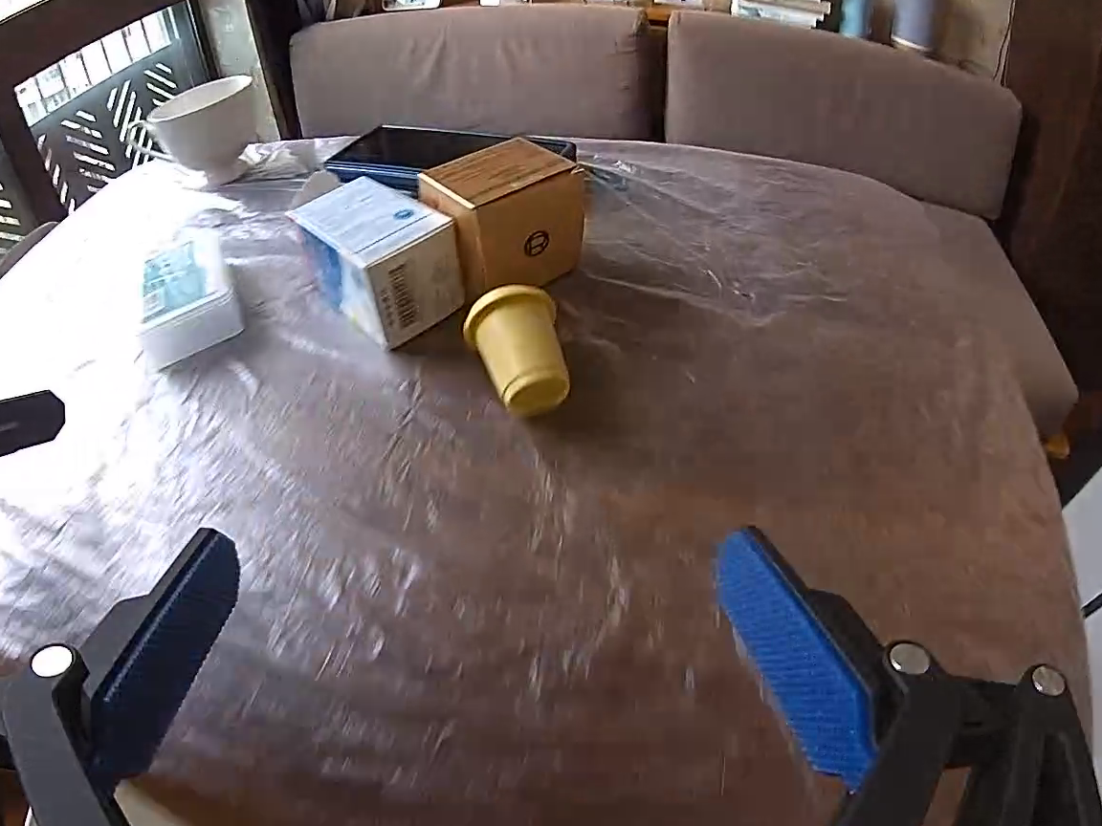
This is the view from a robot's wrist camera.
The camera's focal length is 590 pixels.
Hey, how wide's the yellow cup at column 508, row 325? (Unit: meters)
0.029
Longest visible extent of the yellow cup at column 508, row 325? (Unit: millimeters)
49
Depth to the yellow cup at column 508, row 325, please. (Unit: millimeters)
217
